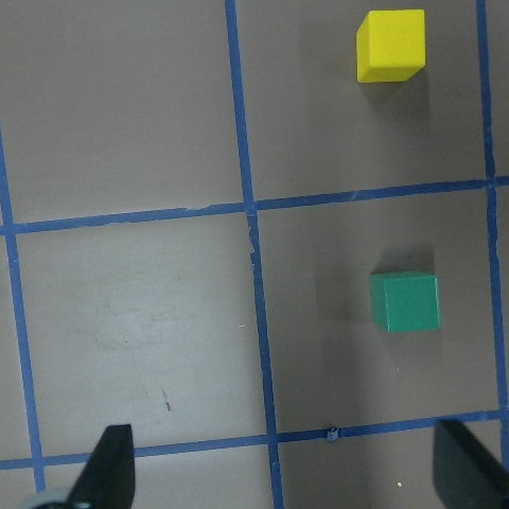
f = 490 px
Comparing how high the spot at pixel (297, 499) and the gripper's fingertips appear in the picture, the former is lower.
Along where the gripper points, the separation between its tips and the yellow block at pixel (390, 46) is 29.4 centimeters.
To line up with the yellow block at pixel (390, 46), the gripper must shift right.
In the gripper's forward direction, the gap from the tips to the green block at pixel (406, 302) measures 28.5 centimeters.
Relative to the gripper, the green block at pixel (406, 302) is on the right.
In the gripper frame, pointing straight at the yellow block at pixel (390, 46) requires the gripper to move up.
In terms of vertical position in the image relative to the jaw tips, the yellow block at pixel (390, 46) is further up.
